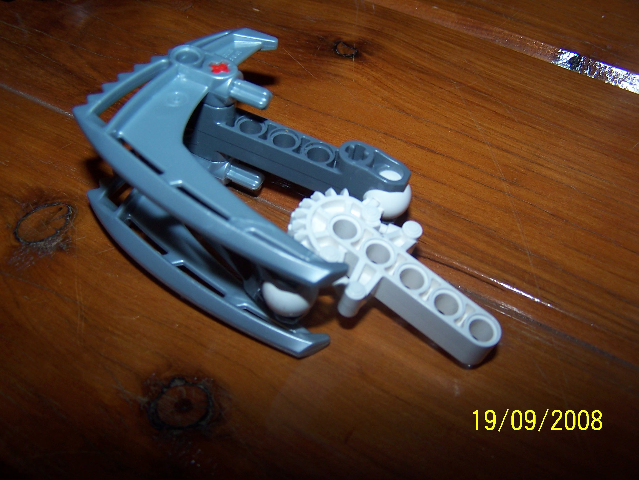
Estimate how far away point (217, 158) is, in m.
0.130
